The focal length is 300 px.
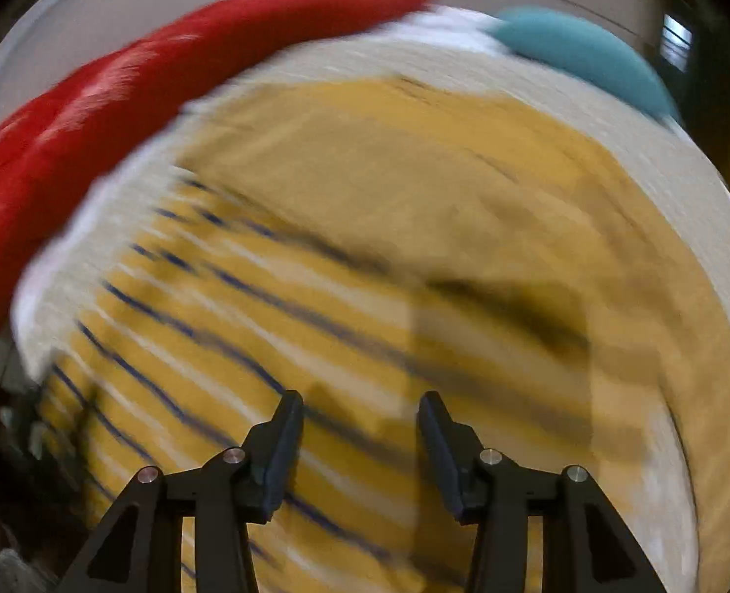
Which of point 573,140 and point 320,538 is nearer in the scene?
point 320,538

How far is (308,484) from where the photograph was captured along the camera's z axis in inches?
4.21

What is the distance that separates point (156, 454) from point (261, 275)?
119 mm

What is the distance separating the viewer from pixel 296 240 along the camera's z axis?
0.577 feet

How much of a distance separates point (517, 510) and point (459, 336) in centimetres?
8.8

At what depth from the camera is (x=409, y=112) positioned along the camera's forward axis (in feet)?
0.794

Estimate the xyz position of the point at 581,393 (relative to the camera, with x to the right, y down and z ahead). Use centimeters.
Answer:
(10.3, 4.4, 11.1)

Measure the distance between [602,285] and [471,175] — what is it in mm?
112

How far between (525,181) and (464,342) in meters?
0.136

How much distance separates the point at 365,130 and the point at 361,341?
187mm

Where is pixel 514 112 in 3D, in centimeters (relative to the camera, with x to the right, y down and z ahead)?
(15.0, -18.7, 23.6)

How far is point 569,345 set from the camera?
0.124m

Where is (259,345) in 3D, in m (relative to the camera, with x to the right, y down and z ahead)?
(-0.053, 0.024, 0.143)

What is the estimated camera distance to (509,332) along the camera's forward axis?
0.131 meters

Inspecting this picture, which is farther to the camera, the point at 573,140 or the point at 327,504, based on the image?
the point at 573,140

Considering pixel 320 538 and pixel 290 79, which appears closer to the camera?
pixel 320 538

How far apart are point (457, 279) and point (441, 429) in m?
0.082

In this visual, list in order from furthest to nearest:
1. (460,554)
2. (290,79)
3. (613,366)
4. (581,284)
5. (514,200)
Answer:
(290,79) → (514,200) → (581,284) → (613,366) → (460,554)

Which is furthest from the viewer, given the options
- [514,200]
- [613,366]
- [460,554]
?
[514,200]

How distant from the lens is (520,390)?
0.117 metres

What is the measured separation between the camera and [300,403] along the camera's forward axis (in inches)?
4.35

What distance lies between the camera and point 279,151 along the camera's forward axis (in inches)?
9.01

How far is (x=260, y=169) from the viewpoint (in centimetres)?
21.9
